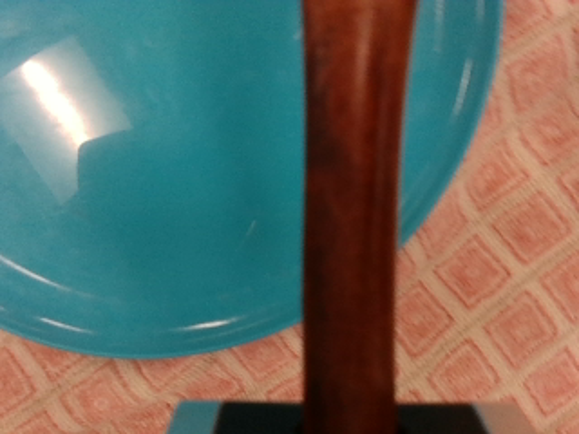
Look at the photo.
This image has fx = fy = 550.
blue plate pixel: column 163, row 172
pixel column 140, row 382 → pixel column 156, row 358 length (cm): 1
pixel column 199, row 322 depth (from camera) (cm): 16
